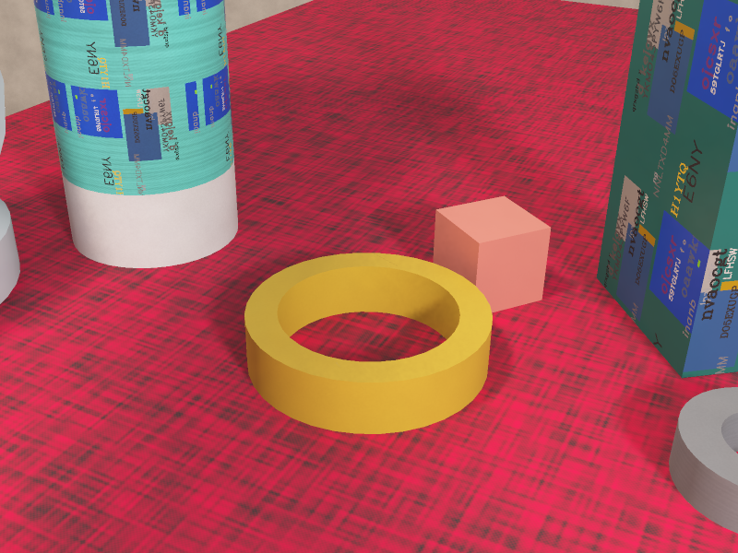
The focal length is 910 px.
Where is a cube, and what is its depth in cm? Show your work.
Pixel: (494, 250)
Endpoints: (433, 250), (546, 257)
Span in pixels = √((546 - 433)² + (257 - 250)²) = 113 px
True span ≈ 5.4 cm
Distance from the camera = focal length · true span / span in pixels = 910 · 5.4 / 113 = 43.5 cm
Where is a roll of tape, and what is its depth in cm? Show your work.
Pixel: (367, 384)
Endpoints: (246, 343), (489, 343)
Span in pixels = 489 - 246 = 243 px
True span ≈ 9.6 cm
Distance from the camera = focal length · true span / span in pixels = 910 · 9.6 / 243 = 36.0 cm
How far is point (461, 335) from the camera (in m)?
0.362
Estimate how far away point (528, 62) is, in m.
0.791
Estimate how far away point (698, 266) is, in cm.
35.8
